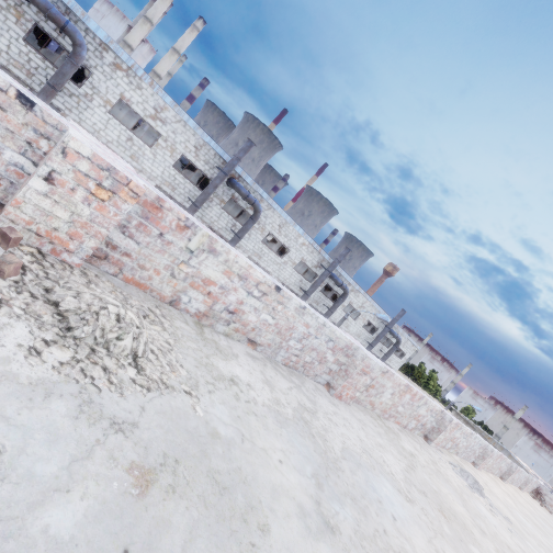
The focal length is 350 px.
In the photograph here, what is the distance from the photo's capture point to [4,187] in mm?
2343

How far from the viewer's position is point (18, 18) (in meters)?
15.1

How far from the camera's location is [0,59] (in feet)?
51.1

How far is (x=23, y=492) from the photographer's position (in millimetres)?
1196

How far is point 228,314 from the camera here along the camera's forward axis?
3.83 metres

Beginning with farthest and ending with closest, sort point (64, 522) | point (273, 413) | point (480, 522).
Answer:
point (480, 522)
point (273, 413)
point (64, 522)

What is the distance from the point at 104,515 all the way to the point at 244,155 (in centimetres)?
2247

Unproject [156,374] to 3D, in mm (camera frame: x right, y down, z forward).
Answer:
(-779, 626, 2303)

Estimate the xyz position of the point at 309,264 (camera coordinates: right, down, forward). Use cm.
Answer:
(293, -113, 3121)

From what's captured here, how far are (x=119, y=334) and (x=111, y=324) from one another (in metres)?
0.08

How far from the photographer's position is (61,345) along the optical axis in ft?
6.12

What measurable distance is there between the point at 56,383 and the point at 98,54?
21050mm

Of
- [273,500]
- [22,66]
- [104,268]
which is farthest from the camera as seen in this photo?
[22,66]

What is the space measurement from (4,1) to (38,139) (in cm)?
1976

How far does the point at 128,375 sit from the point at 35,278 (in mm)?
849

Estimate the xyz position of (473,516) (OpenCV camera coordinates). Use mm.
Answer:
(3057, 3704, 5750)

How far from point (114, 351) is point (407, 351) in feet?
162

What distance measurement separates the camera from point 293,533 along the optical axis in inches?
82.0

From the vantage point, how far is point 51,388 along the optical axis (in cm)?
160

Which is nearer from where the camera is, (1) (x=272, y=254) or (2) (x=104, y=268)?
(2) (x=104, y=268)

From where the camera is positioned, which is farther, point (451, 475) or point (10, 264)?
point (451, 475)

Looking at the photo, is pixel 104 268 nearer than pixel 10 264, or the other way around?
pixel 10 264

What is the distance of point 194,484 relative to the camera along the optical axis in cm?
181
